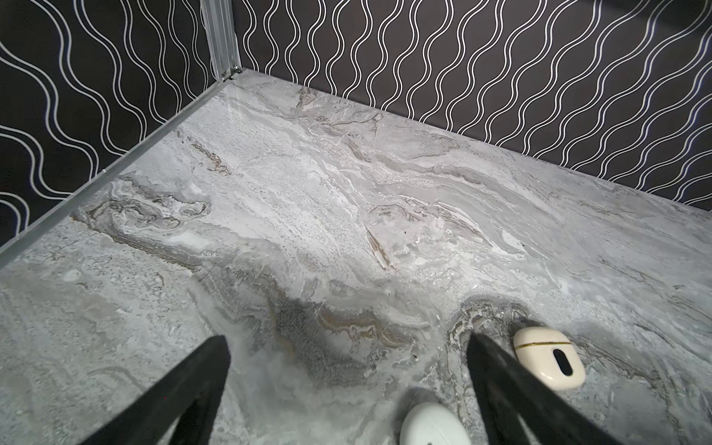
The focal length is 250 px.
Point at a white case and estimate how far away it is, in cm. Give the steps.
Pixel: (433, 425)
Opposite edges: (402, 423), (461, 423)
Size in pixels = 461 - 402 = 59 px
Actual size ≈ 4.2 cm
Depth = focal length · actual size / size in pixels = 250 · 4.2 / 59 = 17.8 cm
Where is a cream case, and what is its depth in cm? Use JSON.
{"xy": [549, 356], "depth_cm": 21.2}
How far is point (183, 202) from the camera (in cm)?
26.1
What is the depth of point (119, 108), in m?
0.322
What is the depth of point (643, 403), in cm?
22.7
